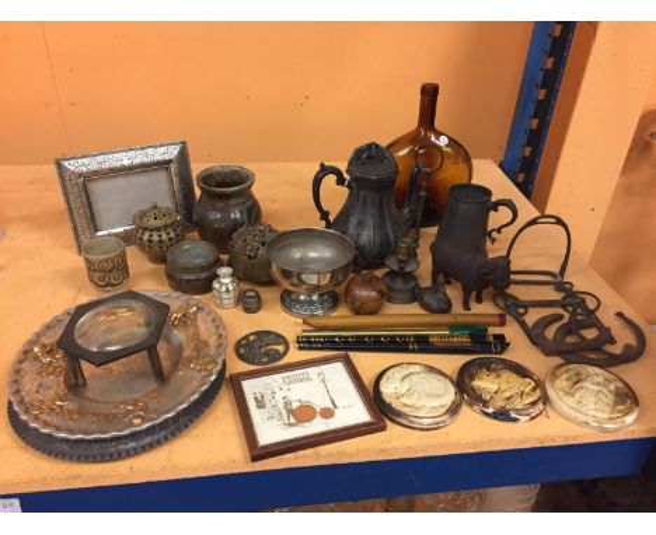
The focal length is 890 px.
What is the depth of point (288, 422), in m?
1.250
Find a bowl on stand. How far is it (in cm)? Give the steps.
Position in the image: (310, 268)
Opposite edges: (304, 315), (313, 228)
Size in the image = √((313 − 304)² + (315 − 228)²) = 87 px
Real size ≈ 14.2 cm
Distance = focal length × real size ÷ size in the image = 890 × 14.2 ÷ 87 = 145.3 cm
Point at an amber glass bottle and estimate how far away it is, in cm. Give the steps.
Position in the image: (429, 157)
Opposite edges: (426, 84), (432, 226)
Size in the image = √((432 − 426)² + (226 − 84)²) = 142 px
Real size ≈ 25.8 cm
Distance = focal length × real size ÷ size in the image = 890 × 25.8 ÷ 142 = 161.7 cm
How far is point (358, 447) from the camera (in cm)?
122.7
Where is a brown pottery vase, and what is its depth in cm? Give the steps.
Position in the image: (224, 203)
Opposite edges: (219, 251), (234, 165)
Size in the image = √((234 − 219)² + (251 − 165)²) = 87 px
Real size ≈ 15.1 cm
Distance = focal length × real size ÷ size in the image = 890 × 15.1 ÷ 87 = 154.5 cm
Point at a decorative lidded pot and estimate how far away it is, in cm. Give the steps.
Position in the image: (365, 205)
Opposite edges: (358, 147), (373, 268)
Size in the image = √((373 − 358)² + (268 − 147)²) = 122 px
Real size ≈ 20.5 cm
Distance = focal length × real size ÷ size in the image = 890 × 20.5 ÷ 122 = 149.5 cm
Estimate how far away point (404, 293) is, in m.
1.465
